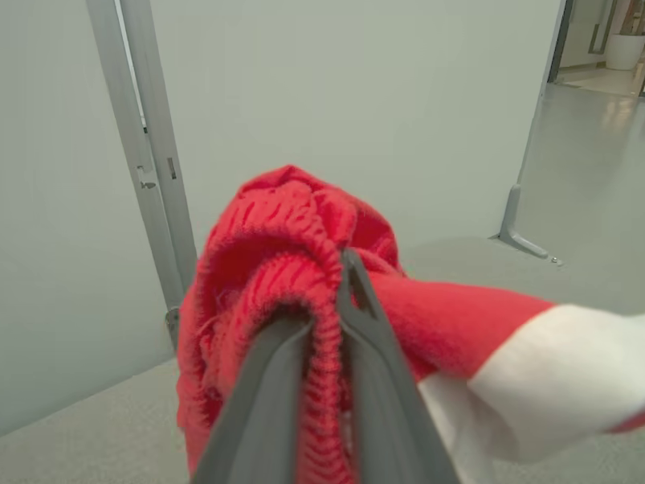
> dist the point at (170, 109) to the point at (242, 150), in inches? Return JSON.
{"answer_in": 5.0}
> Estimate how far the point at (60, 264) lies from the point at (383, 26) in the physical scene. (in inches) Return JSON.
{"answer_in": 25.5}
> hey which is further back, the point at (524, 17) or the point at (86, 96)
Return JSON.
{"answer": "point at (524, 17)"}
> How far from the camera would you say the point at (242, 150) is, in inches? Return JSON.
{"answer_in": 24.8}
